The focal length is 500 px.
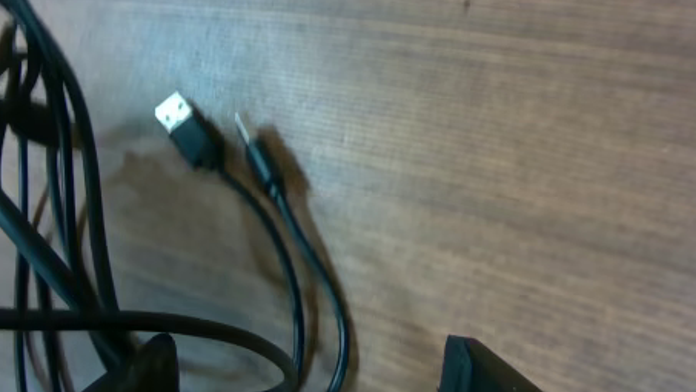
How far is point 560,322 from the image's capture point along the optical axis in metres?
0.147

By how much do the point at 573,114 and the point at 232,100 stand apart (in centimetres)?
11.7

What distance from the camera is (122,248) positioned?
0.191m

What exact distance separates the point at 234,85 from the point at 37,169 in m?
0.100

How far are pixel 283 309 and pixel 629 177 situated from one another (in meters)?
0.114

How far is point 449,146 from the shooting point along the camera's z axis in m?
0.162

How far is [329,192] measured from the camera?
0.171 meters

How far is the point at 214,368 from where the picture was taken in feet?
0.570

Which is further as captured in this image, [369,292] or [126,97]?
[126,97]

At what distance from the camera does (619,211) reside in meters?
0.146

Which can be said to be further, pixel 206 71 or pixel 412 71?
pixel 206 71

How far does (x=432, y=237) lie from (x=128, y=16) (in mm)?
159

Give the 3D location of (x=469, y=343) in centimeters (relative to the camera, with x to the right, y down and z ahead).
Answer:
(2.1, 2.6, 9.1)

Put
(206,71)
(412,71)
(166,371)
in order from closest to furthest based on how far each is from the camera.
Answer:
(166,371) → (412,71) → (206,71)

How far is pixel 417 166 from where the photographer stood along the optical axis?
0.164 metres

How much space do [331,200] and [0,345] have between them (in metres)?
0.156

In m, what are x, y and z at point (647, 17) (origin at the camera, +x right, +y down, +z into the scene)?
(0.089, -0.053, 0.151)

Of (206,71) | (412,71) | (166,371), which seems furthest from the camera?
(206,71)

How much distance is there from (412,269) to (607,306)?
0.181 feet

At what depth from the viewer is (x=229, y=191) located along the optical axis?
0.182 metres

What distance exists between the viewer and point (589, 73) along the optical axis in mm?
154

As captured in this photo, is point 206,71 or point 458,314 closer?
point 458,314

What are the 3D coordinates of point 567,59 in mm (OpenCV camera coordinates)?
(68, -42, 156)
